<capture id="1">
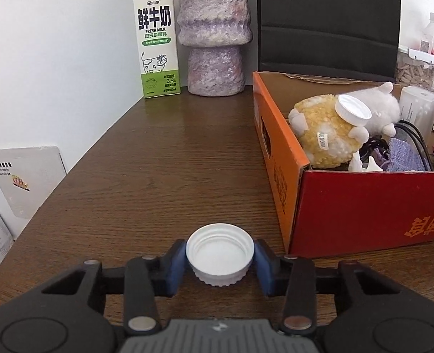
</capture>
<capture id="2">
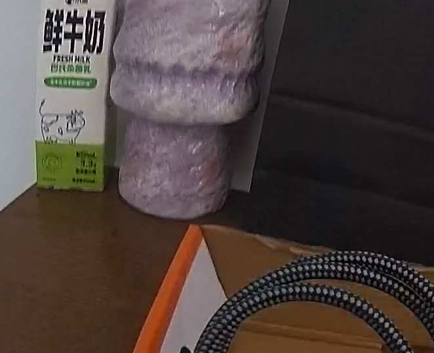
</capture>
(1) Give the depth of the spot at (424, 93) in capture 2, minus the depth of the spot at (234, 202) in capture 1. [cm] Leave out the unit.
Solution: 13.1
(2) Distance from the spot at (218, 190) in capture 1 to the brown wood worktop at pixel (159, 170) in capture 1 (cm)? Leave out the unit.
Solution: 7.1
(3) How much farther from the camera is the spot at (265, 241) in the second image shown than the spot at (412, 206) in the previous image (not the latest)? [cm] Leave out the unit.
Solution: 15.3
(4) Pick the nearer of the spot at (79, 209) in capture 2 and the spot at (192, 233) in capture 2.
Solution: spot at (192, 233) in capture 2
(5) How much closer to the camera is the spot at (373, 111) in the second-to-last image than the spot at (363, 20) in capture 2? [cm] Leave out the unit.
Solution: 12.6
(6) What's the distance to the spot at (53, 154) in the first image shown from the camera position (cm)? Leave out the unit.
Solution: 71.4
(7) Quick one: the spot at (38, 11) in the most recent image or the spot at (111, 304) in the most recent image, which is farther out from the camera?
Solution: spot at (38, 11) in the most recent image
